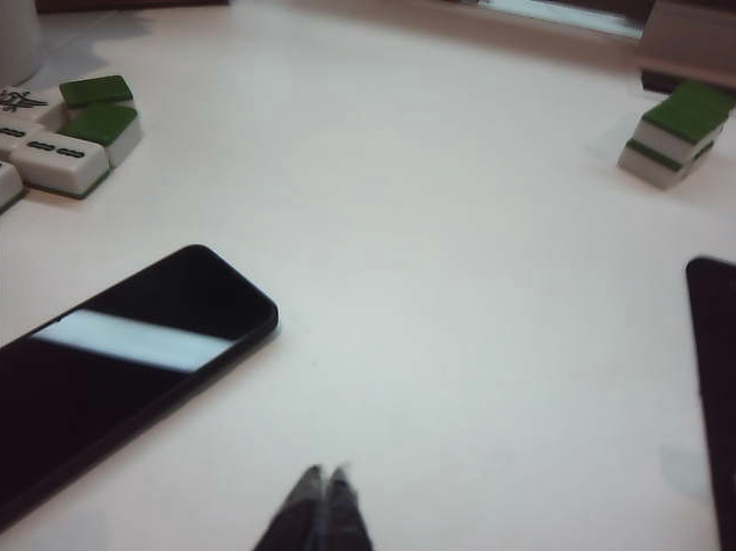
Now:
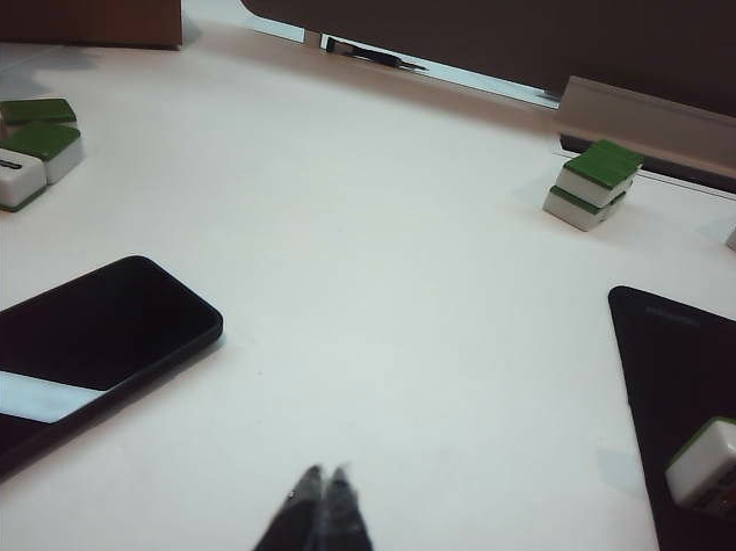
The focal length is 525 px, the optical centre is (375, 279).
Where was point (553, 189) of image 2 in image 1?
[630, 143]
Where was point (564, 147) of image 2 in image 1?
[646, 87]
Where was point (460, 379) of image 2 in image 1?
[516, 369]
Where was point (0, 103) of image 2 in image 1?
[61, 85]
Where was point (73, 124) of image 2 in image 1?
[130, 103]
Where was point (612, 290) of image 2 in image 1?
[691, 262]
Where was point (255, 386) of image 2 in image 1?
[310, 378]
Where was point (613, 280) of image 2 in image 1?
[693, 249]
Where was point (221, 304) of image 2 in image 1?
[275, 293]
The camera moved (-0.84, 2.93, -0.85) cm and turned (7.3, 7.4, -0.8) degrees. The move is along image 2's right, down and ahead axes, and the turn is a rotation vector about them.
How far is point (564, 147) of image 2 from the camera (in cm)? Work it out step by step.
Match in image 1: (646, 87)
Lens distortion: small
With the camera's turn undone = (646, 87) rotated by (-7.3, -7.4, 0.8) degrees = (559, 171)
Parallax in y = 171 - 147 = 24 px
Pixels from centre = 171 - 279 = -108 px
Depth = (focal length * move down - pixels from centre * move ahead) / parallax = (525 * 2.93 - (-108) * (-0.85)) / 24 = (1538.25 - 91.8) / 24 = 1446.45 / 24 = 60.3 cm
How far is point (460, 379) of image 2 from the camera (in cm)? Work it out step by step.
Match in image 1: (516, 369)
Lens distortion: small
With the camera's turn undone = (516, 369) rotated by (-7.3, -7.4, 0.8) degrees = (447, 438)
Parallax in y = 438 - 379 = 59 px
Pixels from centre = 438 - 279 = 159 px
Depth = (focal length * move down - pixels from centre * move ahead) / parallax = (525 * 2.93 - 159 * (-0.85)) / 59 = (1538.25 - (-135.15)) / 59 = 1673.4 / 59 = 28.4 cm
